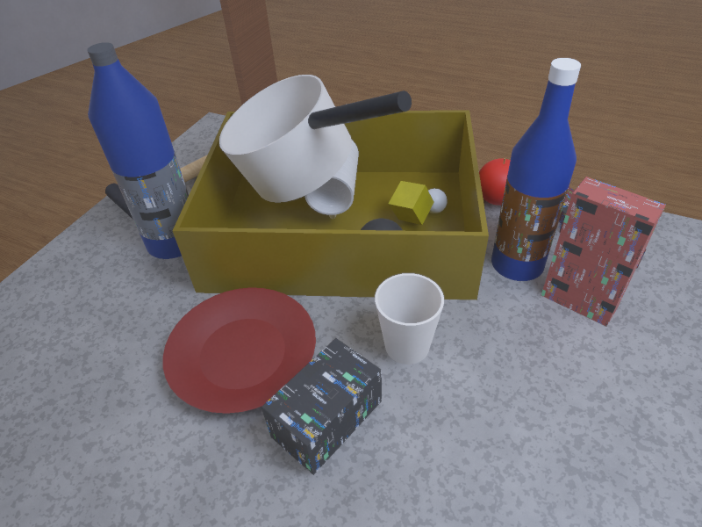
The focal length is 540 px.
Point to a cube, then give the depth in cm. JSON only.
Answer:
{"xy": [411, 202], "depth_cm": 80.1}

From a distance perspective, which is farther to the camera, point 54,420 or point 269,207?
point 269,207

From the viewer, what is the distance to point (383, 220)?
2.494 ft

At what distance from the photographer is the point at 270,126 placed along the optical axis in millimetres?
852

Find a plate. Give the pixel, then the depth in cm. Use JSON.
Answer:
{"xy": [238, 350], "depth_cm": 69.7}

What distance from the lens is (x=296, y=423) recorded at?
549 mm

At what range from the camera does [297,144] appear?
0.71 metres

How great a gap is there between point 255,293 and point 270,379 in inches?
5.31

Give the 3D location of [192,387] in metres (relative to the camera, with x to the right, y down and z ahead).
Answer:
(-0.191, 0.150, 0.650)

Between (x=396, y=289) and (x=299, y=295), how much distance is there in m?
0.16

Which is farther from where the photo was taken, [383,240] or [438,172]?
[438,172]

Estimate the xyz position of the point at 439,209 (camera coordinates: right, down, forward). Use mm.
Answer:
(139, -85, 850)

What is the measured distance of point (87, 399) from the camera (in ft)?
2.17

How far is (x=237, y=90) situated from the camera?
2482 millimetres

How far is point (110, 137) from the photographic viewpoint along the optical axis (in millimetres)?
679

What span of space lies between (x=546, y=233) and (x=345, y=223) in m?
0.31

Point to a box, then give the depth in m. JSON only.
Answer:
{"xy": [324, 404], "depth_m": 0.563}

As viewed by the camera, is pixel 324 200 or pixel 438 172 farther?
pixel 438 172

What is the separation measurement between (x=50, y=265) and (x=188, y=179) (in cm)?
26.5

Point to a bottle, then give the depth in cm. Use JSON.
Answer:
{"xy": [137, 150], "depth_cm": 69.5}

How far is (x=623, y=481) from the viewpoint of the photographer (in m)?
0.56
